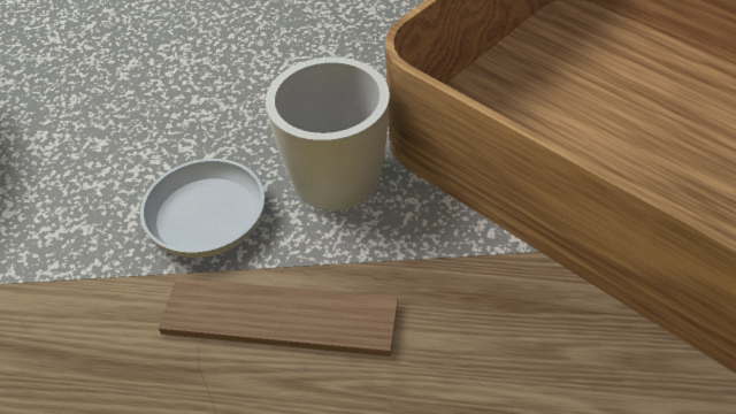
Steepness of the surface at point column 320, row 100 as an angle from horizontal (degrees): 84°
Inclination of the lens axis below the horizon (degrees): 49°
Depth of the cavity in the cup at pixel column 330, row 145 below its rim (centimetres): 4.4 centimetres
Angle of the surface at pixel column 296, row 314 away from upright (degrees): 90°
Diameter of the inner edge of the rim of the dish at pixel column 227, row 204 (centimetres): 5.2 centimetres
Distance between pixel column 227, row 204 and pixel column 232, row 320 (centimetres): 6.5 centimetres
